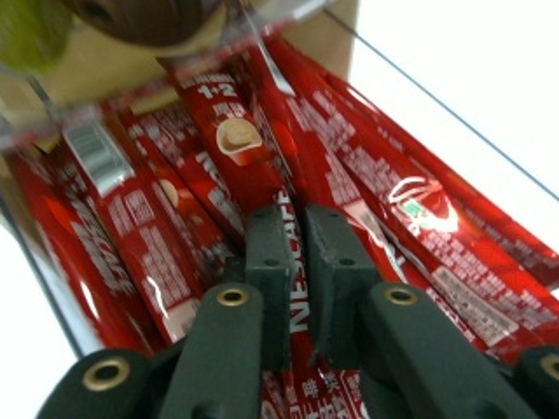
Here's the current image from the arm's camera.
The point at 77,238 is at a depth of 8 centimeters.
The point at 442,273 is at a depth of 11 centimeters.
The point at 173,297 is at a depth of 8 centimeters.
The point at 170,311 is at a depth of 8 centimeters.
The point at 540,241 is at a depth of 11 centimeters.
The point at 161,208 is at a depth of 10 centimeters.
